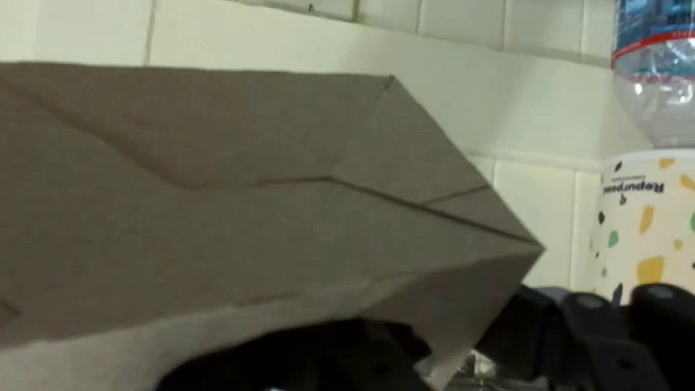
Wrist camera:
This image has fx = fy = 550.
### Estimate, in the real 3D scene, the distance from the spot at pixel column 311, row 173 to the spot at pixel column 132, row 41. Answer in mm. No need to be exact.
approximately 380 millimetres

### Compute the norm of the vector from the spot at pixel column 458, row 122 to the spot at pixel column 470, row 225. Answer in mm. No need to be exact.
approximately 366 millimetres

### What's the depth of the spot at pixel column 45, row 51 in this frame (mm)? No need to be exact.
approximately 447 millimetres

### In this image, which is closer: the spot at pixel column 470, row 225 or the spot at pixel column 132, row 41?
the spot at pixel column 470, row 225

